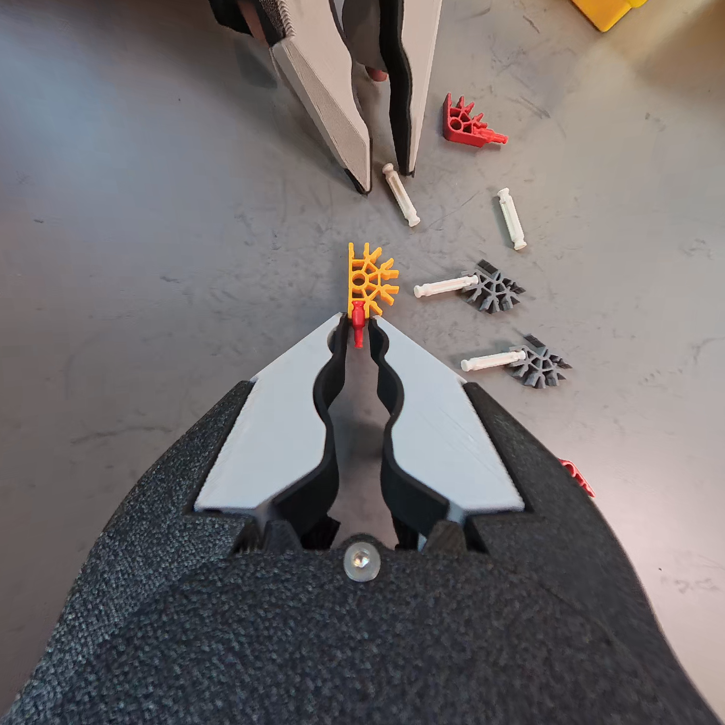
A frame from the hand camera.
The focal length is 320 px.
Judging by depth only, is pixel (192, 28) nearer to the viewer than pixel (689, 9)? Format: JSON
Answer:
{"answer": true}
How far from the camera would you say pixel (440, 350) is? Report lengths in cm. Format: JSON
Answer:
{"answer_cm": 16.3}
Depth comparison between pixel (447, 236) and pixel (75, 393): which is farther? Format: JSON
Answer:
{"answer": "pixel (447, 236)"}
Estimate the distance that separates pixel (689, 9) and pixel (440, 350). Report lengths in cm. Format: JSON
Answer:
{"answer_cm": 31.3}
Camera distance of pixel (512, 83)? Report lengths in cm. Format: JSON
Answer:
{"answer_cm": 18.7}
